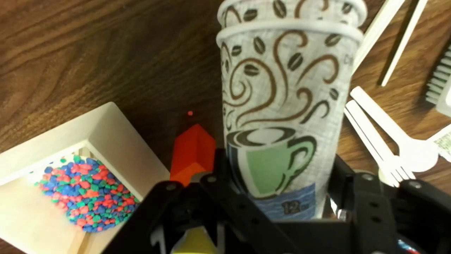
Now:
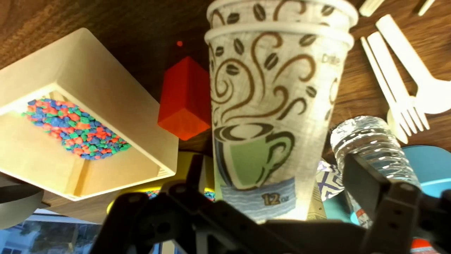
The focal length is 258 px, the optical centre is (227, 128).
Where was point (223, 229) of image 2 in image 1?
on the gripper
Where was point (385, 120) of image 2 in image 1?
hidden
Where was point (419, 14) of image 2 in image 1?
[382, 85]
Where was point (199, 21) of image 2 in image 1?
[207, 95]
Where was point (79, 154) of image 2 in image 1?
[82, 226]
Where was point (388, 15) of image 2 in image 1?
[358, 87]
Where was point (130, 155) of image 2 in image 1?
hidden
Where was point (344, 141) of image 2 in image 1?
hidden
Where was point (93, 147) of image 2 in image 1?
[97, 217]
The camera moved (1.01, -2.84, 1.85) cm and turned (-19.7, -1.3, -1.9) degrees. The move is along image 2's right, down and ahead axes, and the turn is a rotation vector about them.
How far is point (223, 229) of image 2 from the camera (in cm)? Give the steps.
Same point in image 1: it moves with the camera, so can't triangulate
Depth by eye ≈ 8.3 cm
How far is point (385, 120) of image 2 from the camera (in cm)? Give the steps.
Same point in image 1: hidden, so can't triangulate
Depth by eye ≈ 28.6 cm
